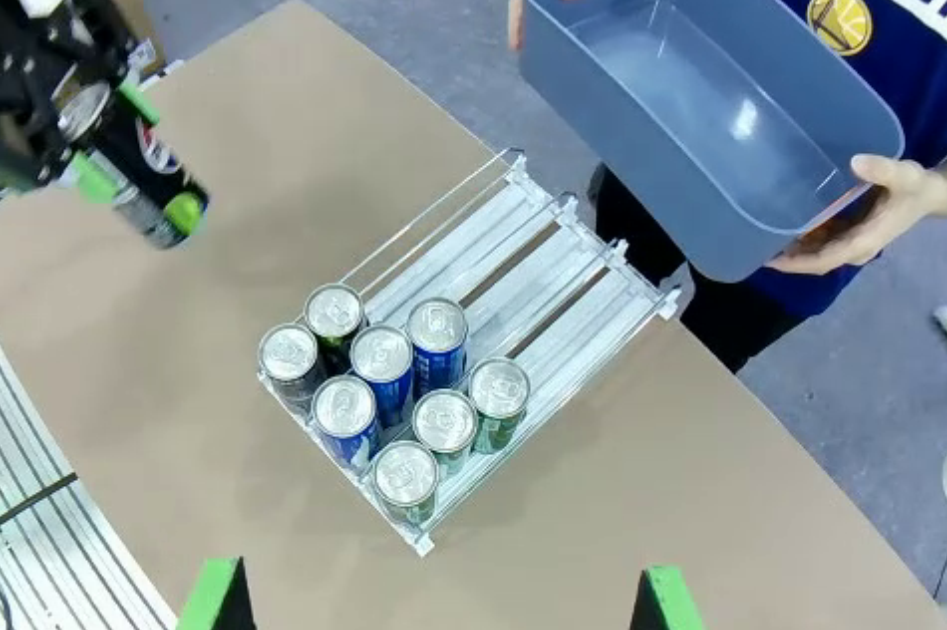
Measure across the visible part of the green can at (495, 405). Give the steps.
Actual span: about 4.2 cm
Edges: (475, 405), (527, 405)
Apparent span = 527 - 475 = 52 px
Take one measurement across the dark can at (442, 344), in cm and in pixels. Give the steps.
Actual span: about 4.3 cm
Edges: (414, 348), (465, 342)
Apparent span = sqrt((465 - 414)^2 + (348 - 342)^2) = 51 px
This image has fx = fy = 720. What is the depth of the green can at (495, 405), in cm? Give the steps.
Distance from the camera = focal length * actual span / apparent span = 720 * 4.2 / 52 = 58.2 cm
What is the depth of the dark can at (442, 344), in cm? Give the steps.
Distance from the camera = focal length * actual span / apparent span = 720 * 4.3 / 51 = 60.7 cm
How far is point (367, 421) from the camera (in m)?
0.566
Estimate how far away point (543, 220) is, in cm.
78.2
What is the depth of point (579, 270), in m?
0.761
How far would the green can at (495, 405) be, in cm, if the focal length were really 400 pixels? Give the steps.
Distance from the camera = focal length * actual span / apparent span = 400 * 4.2 / 52 = 32.3 cm
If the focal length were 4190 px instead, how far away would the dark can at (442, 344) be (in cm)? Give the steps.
Distance from the camera = focal length * actual span / apparent span = 4190 * 4.3 / 51 = 353.3 cm
